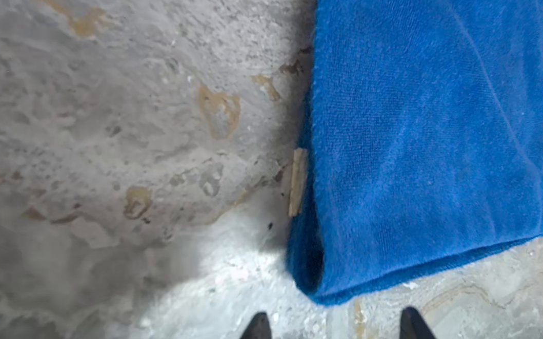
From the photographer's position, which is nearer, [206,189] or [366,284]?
[206,189]

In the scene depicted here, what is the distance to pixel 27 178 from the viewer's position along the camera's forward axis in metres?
0.095

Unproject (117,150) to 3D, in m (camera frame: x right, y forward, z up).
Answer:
(-0.040, 0.102, 0.005)

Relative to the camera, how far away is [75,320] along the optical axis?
0.349 ft

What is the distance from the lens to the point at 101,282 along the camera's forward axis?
0.108 meters

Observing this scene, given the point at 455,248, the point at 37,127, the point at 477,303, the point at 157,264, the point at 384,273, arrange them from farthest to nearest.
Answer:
the point at 477,303 → the point at 455,248 → the point at 384,273 → the point at 157,264 → the point at 37,127

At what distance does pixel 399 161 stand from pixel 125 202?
103 millimetres

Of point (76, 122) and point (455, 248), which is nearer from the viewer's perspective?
point (76, 122)

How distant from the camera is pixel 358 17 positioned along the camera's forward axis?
122mm

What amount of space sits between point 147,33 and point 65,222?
0.050 meters

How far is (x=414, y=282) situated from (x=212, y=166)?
0.132m

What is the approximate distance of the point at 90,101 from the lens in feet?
0.319

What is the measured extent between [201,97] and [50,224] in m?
0.047

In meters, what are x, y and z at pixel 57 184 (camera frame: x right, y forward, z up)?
(-0.052, 0.098, -0.003)

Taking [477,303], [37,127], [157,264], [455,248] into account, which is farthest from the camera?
[477,303]

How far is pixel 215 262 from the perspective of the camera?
12.3 centimetres

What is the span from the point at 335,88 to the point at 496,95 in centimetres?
10.9

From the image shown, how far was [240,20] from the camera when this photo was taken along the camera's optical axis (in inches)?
4.36

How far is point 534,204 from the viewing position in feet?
0.675

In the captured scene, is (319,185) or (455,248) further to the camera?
(455,248)

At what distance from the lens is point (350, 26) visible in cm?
12.2

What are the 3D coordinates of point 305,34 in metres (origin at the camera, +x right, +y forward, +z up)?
(0.013, 0.123, 0.047)
